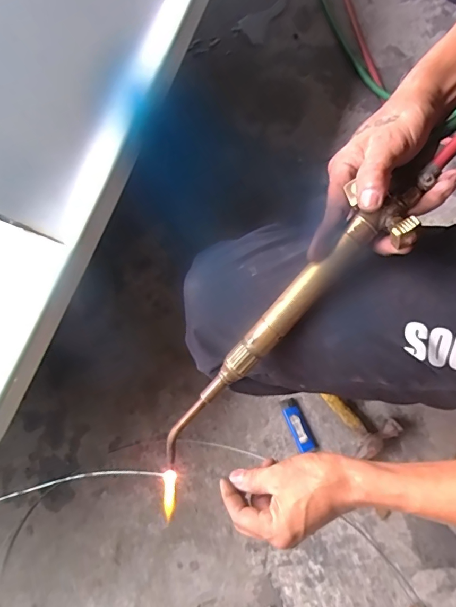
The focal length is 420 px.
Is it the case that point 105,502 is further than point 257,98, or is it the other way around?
point 257,98

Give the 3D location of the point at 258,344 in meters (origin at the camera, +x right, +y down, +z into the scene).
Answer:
(0.028, 0.037, 0.379)

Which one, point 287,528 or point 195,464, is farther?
point 195,464

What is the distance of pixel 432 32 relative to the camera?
83.9 centimetres

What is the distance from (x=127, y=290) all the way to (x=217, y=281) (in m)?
0.313

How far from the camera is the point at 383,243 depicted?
0.368m

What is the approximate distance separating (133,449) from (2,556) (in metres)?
0.234

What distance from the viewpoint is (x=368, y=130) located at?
0.356 metres

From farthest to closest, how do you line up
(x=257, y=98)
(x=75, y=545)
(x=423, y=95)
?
(x=257, y=98), (x=75, y=545), (x=423, y=95)

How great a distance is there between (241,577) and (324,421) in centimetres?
24.0

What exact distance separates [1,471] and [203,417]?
311mm

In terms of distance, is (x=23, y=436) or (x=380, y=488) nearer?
(x=380, y=488)

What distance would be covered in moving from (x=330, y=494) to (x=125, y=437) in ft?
1.173

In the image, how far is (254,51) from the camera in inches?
33.32

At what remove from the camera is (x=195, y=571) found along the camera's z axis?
1.912 ft

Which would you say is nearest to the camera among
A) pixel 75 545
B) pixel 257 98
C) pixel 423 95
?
pixel 423 95

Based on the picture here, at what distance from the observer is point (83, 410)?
0.650 meters

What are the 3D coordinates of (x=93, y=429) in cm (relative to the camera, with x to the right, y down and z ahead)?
(-20.6, 19.2, 64.0)

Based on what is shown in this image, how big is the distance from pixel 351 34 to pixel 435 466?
0.846m

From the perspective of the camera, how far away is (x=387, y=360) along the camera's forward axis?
0.374 meters

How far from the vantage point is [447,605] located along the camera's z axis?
0.558 metres

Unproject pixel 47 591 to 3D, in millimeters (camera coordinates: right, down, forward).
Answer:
(-251, 401, 589)

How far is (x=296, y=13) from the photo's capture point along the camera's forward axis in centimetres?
88.0
